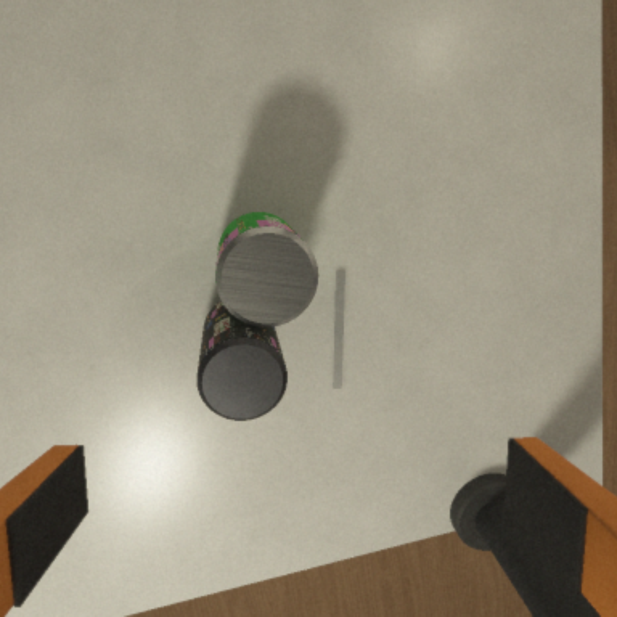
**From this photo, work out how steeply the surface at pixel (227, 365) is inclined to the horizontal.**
approx. 0 degrees

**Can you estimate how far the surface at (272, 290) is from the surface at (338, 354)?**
approx. 15.9 centimetres

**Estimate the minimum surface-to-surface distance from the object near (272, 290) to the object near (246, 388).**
approx. 0.5 centimetres

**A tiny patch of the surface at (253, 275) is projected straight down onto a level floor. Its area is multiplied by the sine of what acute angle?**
approx. 90 degrees

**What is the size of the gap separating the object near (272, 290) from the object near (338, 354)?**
approx. 3.7 centimetres

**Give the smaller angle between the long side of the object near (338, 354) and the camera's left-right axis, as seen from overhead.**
approx. 89 degrees

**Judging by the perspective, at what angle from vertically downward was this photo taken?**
approx. 18 degrees

